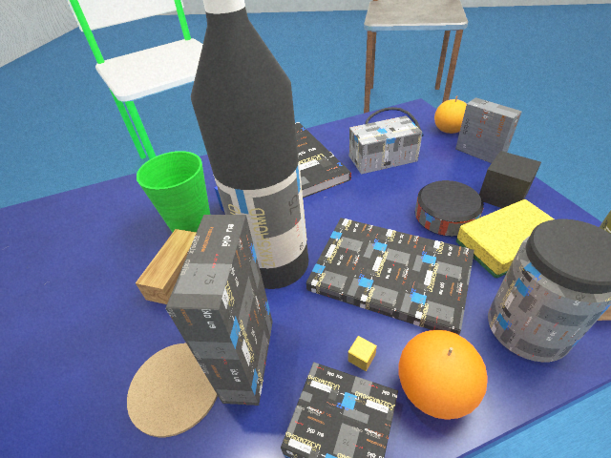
(1) What's the range from the camera to the jar at 553,290? Spell it out.
Solution: two hundred ninety-nine millimetres
(2) I wonder if the block at 508,179 is further away from the camera than the box at 385,144. Write 1 for yes and 0 for no.
Solution: 0
(3) How far away from the viewer does the can at 447,206 sit? Spell it out.
Solution: four hundred eighty-six millimetres
(4) I'd like the distance from the camera to the spot at 506,320. Spell it out.
Solution: three hundred fifty-eight millimetres
(5) Please report the distance between the lens and the spot at 189,193. Spell it out.
Solution: four hundred seventy-one millimetres
(6) which one closer to camera, the spot at 440,95 or the spot at 338,294?
Solution: the spot at 338,294
(7) Okay, the spot at 555,163 versus the spot at 359,303: which one's closer to the camera?
Solution: the spot at 359,303
